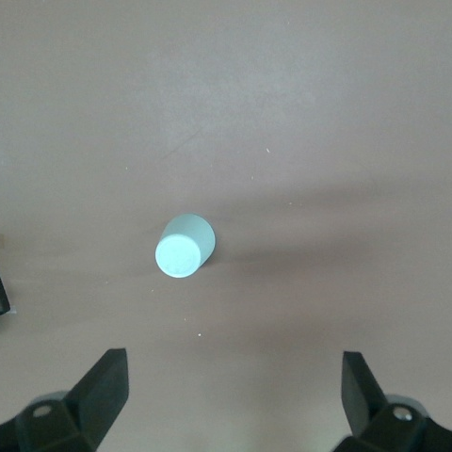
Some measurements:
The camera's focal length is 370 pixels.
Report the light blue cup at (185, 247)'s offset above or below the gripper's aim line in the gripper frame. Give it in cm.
About 0.3cm up.
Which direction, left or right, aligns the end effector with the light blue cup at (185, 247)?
Easy: left.
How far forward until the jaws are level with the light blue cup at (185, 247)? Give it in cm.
Something like 28.4cm.
